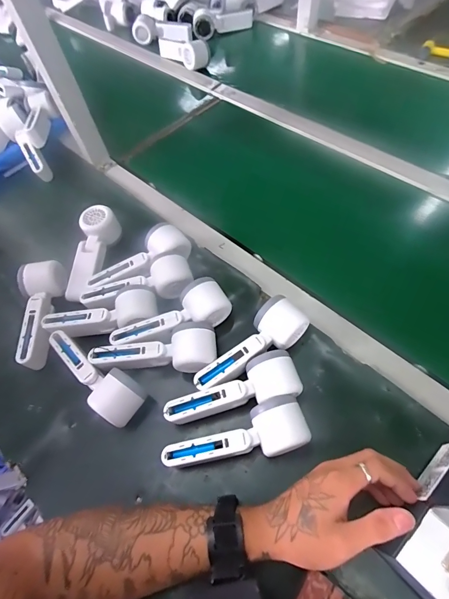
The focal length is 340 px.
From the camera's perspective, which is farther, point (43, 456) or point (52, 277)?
point (52, 277)

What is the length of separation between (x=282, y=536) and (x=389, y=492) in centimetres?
12.7

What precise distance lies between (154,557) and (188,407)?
0.489ft

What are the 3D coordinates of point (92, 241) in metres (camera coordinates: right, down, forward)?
(-0.220, -0.096, 0.574)

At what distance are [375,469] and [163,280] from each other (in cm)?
35.7

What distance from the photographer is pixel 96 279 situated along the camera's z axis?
21.05 inches

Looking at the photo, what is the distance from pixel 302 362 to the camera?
18.40 inches

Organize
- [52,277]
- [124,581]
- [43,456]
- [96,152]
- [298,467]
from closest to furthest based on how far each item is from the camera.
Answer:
[124,581] → [298,467] → [43,456] → [52,277] → [96,152]

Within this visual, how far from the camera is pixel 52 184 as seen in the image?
0.72 metres

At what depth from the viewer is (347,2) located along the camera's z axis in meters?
0.91

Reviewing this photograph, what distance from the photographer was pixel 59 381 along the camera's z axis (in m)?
0.50

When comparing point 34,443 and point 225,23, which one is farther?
point 225,23

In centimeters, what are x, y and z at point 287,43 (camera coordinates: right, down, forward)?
(18.2, -74.2, 99.8)

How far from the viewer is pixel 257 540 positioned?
0.33 meters

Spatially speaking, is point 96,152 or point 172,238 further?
point 96,152

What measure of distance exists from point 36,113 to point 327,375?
75.1 cm

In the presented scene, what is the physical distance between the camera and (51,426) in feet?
1.52

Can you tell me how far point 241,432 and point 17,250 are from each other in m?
0.55

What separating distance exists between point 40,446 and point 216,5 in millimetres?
1182

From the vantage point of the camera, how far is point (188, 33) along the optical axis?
947 mm

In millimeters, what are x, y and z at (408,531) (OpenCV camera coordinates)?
(161, 202, 300)

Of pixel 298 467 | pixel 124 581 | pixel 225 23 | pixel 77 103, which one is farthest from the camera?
pixel 225 23

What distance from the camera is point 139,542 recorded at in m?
0.33
